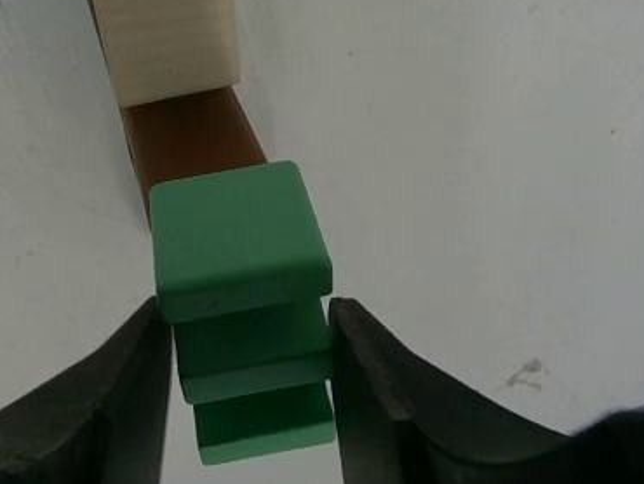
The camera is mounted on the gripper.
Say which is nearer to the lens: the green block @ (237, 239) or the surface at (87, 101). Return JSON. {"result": "green block @ (237, 239)"}
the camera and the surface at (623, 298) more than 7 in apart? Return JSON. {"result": true}
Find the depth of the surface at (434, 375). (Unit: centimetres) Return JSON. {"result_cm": 9.9}
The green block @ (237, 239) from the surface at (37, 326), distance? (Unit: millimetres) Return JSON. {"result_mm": 164}
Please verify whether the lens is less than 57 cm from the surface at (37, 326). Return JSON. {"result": true}
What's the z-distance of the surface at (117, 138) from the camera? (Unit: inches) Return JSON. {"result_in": 8.4}
